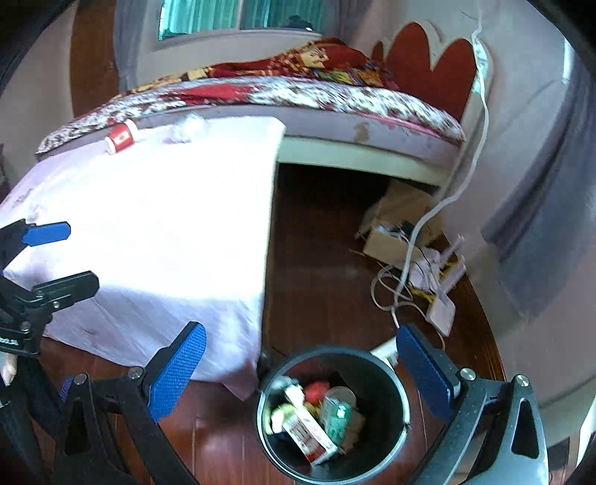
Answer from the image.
What depth would a depth sensor at the camera report for the surface at (350, 259)? (in mm) Return JSON.
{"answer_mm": 825}
the depth at the surface at (179, 259)? (in mm) Return JSON.
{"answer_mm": 194}
Relative to the camera, is the surface at (122, 191) nearer than the surface at (427, 131)? Return JSON.
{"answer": true}
